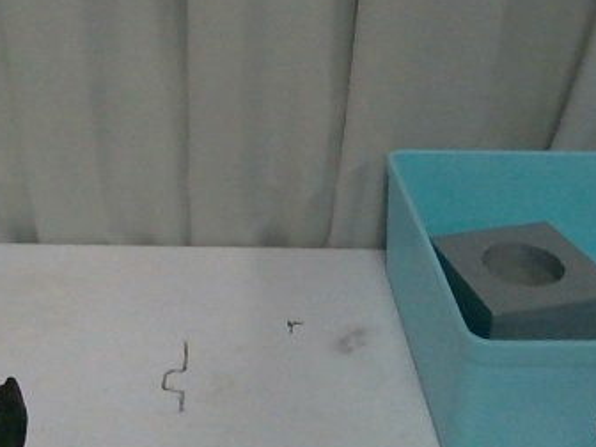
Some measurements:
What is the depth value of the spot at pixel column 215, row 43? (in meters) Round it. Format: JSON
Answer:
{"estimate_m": 0.51}
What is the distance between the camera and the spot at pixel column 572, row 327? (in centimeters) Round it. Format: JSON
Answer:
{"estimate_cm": 44}
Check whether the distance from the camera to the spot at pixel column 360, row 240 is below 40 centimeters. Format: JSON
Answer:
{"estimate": false}
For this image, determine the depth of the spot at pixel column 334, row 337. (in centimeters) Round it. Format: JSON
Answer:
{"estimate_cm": 52}
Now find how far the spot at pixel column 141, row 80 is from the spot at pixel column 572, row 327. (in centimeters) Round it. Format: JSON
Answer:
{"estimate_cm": 34}
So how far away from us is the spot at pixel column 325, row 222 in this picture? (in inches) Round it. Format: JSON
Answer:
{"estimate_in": 24}
